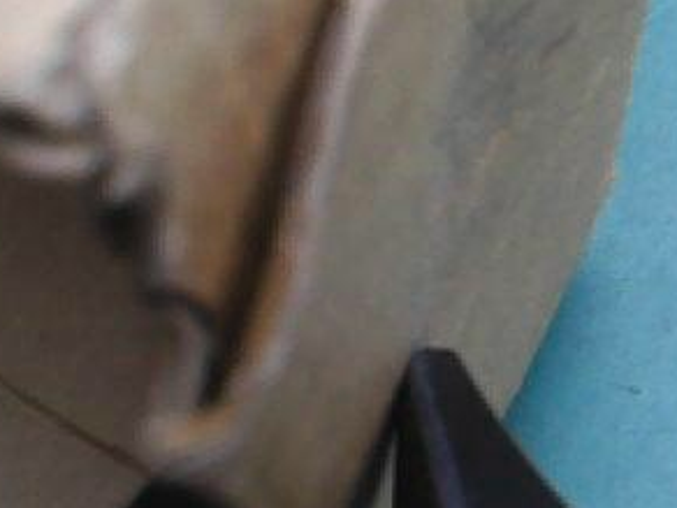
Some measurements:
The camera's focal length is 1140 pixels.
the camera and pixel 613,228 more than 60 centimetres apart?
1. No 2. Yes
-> 1. No
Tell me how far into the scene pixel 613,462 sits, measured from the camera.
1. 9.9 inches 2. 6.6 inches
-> 1. 9.9 inches
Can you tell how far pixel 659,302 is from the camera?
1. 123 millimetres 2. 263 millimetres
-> 2. 263 millimetres
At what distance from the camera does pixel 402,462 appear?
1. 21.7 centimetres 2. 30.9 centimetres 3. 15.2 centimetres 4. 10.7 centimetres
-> 4. 10.7 centimetres
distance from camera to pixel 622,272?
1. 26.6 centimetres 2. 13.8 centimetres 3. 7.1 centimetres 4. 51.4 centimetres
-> 1. 26.6 centimetres
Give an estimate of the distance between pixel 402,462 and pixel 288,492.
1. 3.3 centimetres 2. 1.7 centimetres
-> 2. 1.7 centimetres
